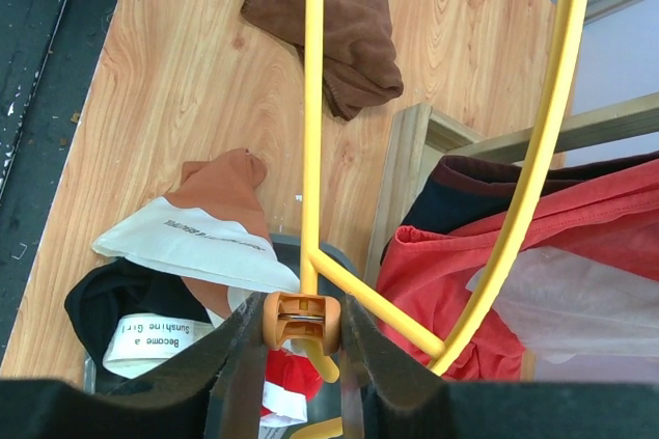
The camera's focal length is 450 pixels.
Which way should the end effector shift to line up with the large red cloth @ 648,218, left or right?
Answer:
right
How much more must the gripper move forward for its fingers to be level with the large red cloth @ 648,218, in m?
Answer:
around 0.113 m
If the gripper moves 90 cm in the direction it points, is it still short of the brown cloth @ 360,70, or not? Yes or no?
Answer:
no
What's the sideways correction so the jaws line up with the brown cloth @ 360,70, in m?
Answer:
0.048 m to the right
